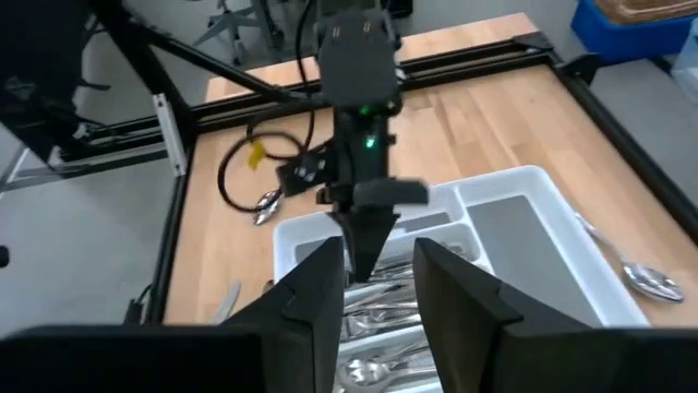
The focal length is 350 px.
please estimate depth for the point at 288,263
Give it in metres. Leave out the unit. 0.501
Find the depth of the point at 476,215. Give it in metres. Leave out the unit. 0.512
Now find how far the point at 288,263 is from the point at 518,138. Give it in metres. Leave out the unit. 0.425
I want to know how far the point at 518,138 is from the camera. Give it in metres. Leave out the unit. 0.586
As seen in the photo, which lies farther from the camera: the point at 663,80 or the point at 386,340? point at 663,80
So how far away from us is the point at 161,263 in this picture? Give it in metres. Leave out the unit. 0.554
